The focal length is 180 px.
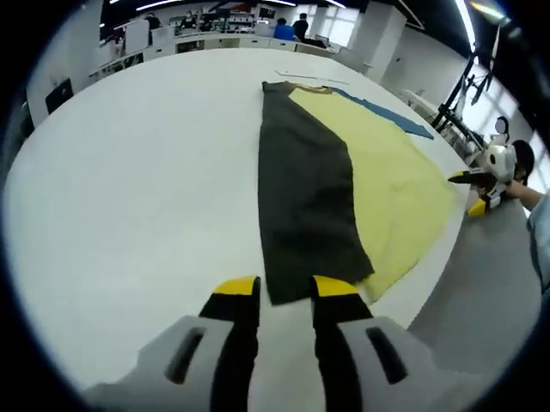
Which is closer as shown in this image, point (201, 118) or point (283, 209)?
point (283, 209)

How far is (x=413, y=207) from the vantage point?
218 mm

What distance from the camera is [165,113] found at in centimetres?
24.5

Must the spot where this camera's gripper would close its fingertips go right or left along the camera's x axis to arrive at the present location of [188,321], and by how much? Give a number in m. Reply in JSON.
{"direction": "left", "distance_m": 0.038}

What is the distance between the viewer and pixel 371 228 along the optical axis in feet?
0.584

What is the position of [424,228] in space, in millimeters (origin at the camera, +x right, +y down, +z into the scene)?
(205, 37, 200)

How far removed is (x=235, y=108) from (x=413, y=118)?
0.678m

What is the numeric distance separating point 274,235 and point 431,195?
0.303 meters

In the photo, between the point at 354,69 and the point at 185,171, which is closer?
the point at 185,171

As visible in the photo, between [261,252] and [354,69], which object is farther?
[354,69]

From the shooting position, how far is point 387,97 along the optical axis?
0.595 metres

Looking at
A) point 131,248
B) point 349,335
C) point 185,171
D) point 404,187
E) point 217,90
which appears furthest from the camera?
point 217,90

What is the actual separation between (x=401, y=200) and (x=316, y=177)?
0.137 m

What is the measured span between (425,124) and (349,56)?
2521 millimetres

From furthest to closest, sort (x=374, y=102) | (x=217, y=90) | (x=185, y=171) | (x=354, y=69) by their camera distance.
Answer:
(x=354, y=69) > (x=374, y=102) > (x=217, y=90) > (x=185, y=171)

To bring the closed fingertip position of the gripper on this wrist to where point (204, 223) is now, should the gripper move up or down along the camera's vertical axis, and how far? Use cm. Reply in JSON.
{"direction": "up", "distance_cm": 3.2}

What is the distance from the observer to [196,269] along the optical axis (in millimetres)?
126

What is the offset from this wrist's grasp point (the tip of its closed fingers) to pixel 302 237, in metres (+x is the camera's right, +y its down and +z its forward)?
(0.020, -0.020, 0.033)

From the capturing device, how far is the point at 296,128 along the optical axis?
245 millimetres

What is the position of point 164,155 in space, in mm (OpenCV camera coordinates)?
(-148, -59, 187)

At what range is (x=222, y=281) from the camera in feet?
0.412

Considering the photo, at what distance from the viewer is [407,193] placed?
232 mm

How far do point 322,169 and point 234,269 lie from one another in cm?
14.3

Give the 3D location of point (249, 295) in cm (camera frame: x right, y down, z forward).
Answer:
(-1.7, 4.9, 8.6)

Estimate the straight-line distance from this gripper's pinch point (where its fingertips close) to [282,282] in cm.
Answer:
1.6

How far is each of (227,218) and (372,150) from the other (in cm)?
25.6

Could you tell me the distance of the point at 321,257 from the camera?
0.494 ft
